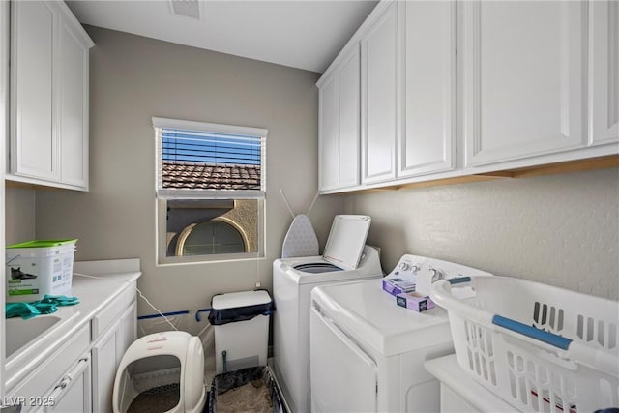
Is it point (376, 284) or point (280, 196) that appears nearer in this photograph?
point (376, 284)

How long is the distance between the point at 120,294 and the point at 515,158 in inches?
84.7

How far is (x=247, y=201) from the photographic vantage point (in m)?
2.49

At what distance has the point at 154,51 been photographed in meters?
2.14

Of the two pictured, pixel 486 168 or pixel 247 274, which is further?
pixel 247 274

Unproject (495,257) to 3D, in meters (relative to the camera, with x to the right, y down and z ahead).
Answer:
(0.93, 0.26, 1.31)

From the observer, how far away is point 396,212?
2000 millimetres

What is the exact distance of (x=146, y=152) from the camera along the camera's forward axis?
6.95 ft

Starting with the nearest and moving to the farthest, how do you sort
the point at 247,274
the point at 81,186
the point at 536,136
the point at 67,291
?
1. the point at 536,136
2. the point at 67,291
3. the point at 81,186
4. the point at 247,274

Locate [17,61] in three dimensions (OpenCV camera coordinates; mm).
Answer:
(-1378, -686, 1237)

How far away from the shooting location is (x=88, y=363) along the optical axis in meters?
1.27

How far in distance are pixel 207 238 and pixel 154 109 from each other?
3.80 feet

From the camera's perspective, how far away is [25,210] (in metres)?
1.76

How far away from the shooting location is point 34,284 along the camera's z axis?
4.48 ft

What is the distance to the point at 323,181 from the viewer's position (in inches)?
96.3

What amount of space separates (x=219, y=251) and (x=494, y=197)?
2.12 meters

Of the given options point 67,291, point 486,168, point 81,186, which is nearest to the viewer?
point 486,168

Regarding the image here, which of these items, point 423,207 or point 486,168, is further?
point 423,207

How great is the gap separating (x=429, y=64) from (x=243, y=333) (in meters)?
2.17

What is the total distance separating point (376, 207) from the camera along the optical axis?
7.28 ft

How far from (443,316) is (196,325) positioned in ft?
6.36

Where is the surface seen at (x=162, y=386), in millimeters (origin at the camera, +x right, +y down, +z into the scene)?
(-1123, 1369, 1993)

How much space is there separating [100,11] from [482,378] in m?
2.95
